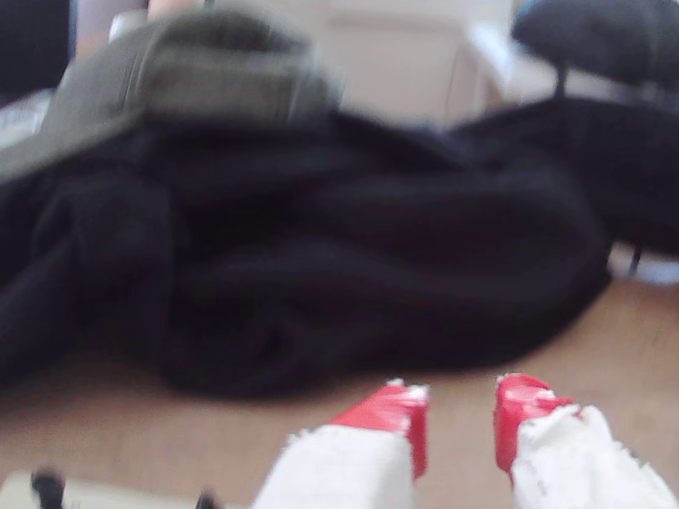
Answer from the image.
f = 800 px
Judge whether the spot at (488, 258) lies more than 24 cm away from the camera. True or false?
True
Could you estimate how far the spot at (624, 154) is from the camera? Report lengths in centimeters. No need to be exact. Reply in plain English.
The spot at (624, 154) is at a depth of 53 cm.
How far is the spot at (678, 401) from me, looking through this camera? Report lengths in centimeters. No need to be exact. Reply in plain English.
The distance from the camera to the spot at (678, 401) is 41 cm.
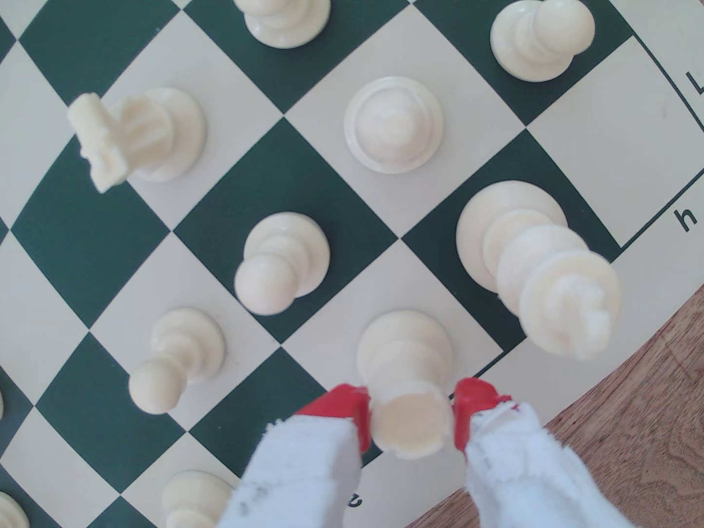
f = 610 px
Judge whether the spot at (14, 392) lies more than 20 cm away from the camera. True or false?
False
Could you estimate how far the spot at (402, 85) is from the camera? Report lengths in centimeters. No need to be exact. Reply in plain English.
The spot at (402, 85) is at a depth of 12 cm.
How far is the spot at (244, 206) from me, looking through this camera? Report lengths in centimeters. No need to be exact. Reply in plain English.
The distance from the camera to the spot at (244, 206) is 13 cm.
